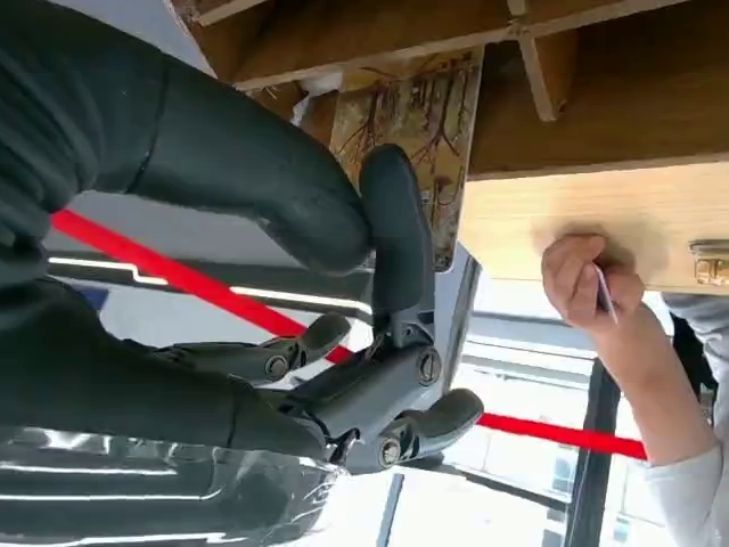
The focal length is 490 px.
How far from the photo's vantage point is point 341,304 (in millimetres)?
3326

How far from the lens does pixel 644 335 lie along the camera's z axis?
583 millimetres

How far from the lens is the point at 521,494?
3.224 meters

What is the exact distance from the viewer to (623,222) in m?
0.404

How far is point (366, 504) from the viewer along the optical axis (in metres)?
3.398

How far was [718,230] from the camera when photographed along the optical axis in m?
0.376

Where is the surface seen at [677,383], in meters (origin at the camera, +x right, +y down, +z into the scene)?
(0.412, 0.145, 0.621)

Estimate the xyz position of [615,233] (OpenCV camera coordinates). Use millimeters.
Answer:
(224, -36, 426)

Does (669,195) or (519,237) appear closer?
(669,195)

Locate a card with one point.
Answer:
(458, 108)

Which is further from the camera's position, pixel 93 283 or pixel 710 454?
pixel 93 283

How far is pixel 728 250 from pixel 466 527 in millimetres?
3450

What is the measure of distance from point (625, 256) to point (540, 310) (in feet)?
9.175

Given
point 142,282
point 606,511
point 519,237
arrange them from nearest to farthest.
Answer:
point 519,237 → point 606,511 → point 142,282

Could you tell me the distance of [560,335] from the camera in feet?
10.893

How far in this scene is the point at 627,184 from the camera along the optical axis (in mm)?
348

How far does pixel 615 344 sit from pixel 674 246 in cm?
20.4

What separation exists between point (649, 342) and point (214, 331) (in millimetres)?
3533
